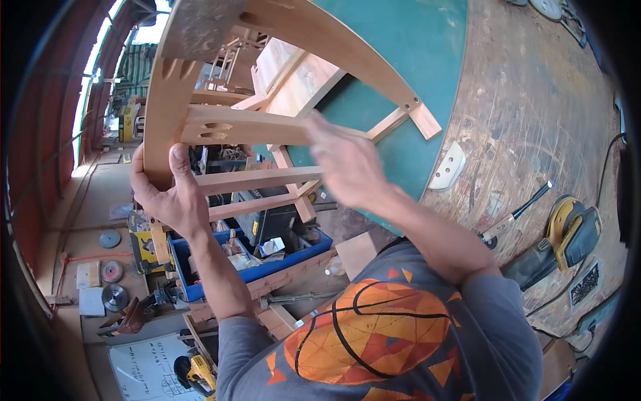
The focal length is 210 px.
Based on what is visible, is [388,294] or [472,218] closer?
[388,294]

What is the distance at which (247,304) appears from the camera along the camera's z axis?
0.330 metres

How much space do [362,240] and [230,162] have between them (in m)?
1.795

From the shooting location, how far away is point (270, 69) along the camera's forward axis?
64.2cm

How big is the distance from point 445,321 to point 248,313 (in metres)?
0.329

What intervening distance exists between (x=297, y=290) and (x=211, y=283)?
1.199m

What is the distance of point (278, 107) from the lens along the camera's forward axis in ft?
1.868

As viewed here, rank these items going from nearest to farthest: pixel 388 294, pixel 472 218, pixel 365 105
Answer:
pixel 388 294 < pixel 472 218 < pixel 365 105

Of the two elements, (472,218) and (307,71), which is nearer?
(472,218)

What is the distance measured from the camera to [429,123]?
345 mm

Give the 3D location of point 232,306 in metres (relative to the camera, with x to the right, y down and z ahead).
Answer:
(-0.157, 0.195, 0.302)

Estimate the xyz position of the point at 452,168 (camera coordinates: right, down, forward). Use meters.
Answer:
(0.282, -0.060, 0.370)

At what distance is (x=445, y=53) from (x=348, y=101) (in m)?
0.283

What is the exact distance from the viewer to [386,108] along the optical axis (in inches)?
17.01

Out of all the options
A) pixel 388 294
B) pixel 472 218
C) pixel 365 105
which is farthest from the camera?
pixel 365 105

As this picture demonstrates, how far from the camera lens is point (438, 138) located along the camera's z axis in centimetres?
35.7

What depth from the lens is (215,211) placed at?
1.418 ft

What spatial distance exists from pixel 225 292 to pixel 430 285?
34.3 centimetres

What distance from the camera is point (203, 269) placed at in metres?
0.258

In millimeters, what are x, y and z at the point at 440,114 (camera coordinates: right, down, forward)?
(251, -171, 350)

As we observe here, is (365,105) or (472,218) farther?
(365,105)

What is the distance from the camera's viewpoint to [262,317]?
1096mm

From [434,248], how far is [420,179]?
18.1 cm
